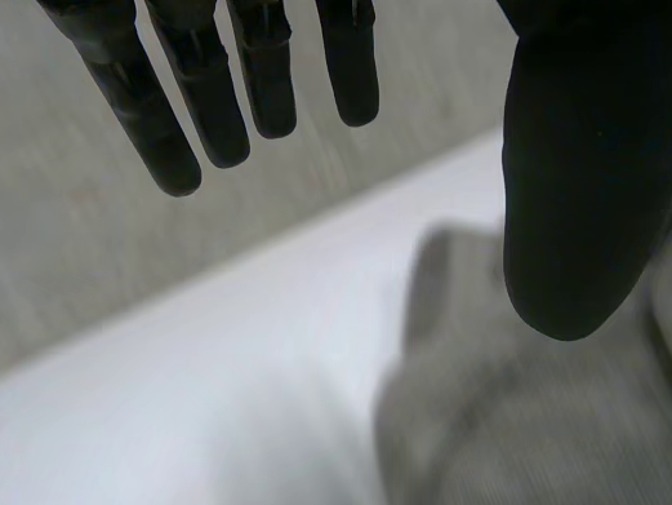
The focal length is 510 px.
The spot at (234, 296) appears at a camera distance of 23.8 in.
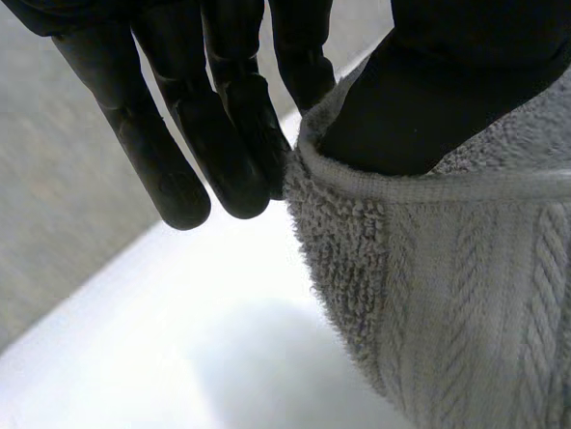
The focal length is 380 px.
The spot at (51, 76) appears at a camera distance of 20.7 in.
